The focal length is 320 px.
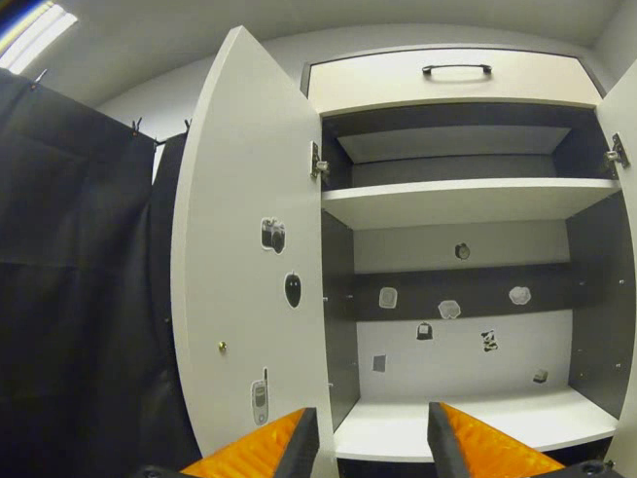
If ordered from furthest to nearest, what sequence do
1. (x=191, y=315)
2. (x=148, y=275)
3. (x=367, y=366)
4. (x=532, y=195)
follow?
(x=148, y=275), (x=367, y=366), (x=532, y=195), (x=191, y=315)

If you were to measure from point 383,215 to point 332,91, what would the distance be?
26.9cm

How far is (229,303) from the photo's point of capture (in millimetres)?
231

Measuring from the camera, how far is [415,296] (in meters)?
0.646

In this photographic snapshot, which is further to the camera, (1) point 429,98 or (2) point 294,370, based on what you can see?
(1) point 429,98

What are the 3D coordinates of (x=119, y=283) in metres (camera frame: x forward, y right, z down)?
(0.899, -0.691, 0.149)

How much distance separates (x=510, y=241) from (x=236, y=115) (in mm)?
599

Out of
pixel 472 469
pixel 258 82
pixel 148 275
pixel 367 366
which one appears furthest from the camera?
pixel 148 275

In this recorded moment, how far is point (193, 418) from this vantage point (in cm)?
16.7

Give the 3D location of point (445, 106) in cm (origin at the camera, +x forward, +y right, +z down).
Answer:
(43.0, 19.3, -24.8)

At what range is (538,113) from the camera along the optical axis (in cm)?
39.7

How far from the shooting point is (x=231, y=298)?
235mm

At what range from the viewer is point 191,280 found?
0.195 m

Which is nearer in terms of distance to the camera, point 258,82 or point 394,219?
point 258,82

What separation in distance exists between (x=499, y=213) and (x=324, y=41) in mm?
1746

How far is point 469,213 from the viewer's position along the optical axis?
52.9cm

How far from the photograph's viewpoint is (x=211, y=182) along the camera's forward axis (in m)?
0.226

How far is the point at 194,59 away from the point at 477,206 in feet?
7.344

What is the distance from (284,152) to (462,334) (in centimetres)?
55.7

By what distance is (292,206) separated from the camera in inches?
14.21

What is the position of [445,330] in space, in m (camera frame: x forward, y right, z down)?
(0.613, 0.277, 0.227)

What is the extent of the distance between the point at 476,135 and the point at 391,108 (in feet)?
0.672
